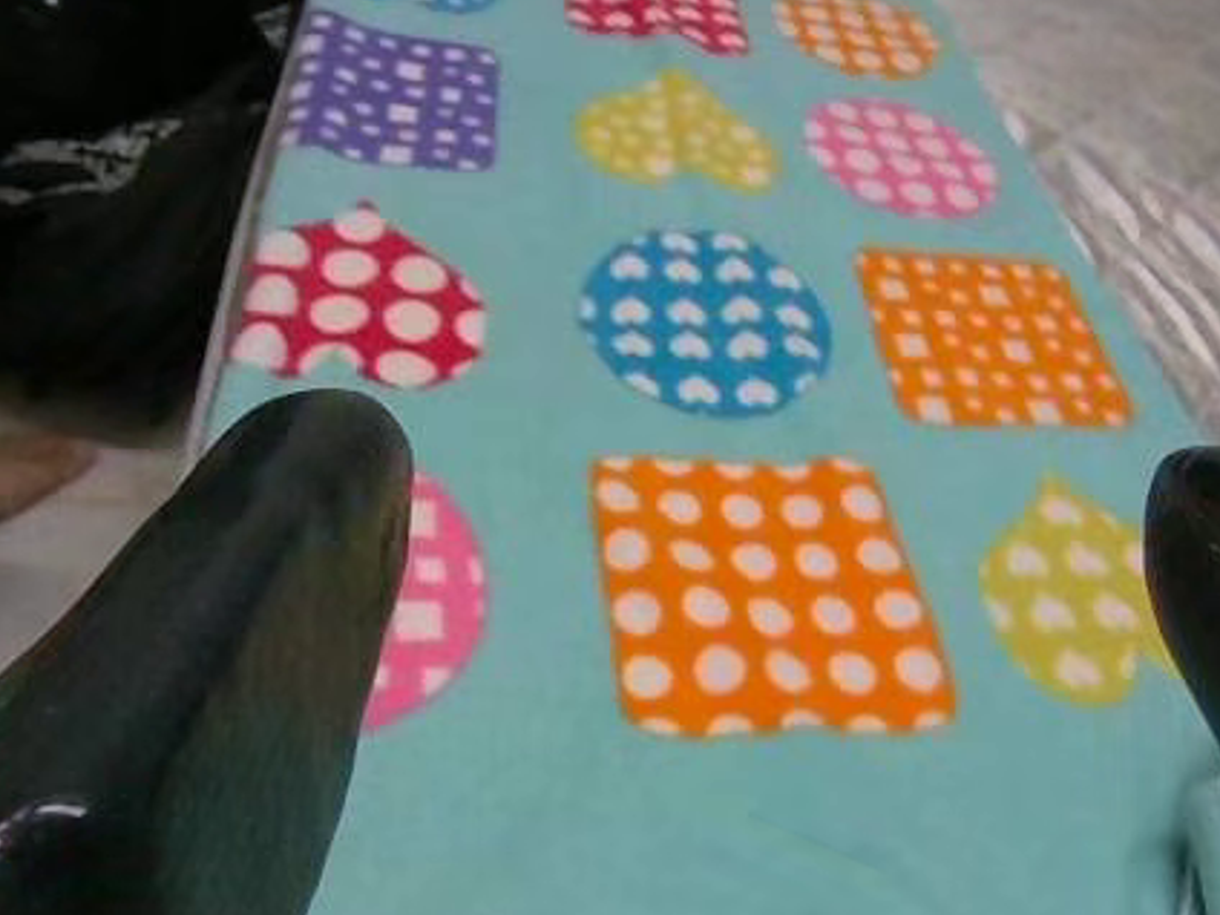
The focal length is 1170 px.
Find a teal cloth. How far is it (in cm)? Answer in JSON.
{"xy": [571, 904], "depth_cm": 37.3}
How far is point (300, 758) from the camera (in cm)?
7.6
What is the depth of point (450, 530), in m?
0.470
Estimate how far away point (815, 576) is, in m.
0.494
